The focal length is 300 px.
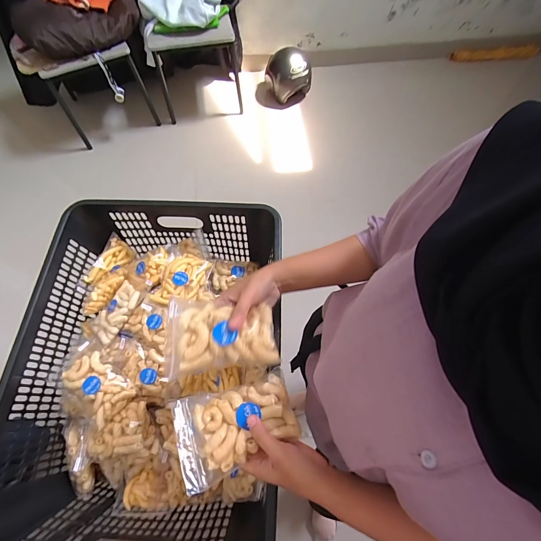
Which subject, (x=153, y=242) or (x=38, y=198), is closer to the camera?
(x=153, y=242)

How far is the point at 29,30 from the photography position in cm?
132.0

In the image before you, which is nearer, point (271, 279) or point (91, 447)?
point (271, 279)

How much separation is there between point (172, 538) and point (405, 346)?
475mm

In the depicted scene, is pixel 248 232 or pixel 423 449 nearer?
pixel 423 449

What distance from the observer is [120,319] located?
0.578 metres

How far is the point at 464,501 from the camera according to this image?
194 mm

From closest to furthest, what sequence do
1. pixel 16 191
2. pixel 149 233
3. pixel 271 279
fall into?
pixel 271 279 < pixel 149 233 < pixel 16 191

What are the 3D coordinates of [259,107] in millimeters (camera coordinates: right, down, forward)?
(-69, -1061, 1991)

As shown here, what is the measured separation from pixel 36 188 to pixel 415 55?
276.8cm

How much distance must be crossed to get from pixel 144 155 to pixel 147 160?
0.030 meters

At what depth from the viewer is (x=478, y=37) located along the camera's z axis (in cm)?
200.9

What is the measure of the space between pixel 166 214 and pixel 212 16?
1.477 metres

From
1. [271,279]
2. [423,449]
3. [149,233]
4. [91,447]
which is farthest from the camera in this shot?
[149,233]

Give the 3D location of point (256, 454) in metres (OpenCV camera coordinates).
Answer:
(-0.016, 0.210, 0.347)

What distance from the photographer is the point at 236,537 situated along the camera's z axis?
0.606 metres

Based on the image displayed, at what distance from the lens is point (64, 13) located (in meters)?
1.400

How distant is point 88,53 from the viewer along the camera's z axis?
4.782 ft

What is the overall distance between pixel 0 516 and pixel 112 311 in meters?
0.326

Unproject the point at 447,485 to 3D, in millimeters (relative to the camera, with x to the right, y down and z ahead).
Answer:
(117, 142, 202)

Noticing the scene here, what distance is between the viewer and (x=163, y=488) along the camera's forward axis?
546 mm

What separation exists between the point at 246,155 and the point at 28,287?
172.4 cm

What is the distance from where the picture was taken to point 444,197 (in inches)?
10.10
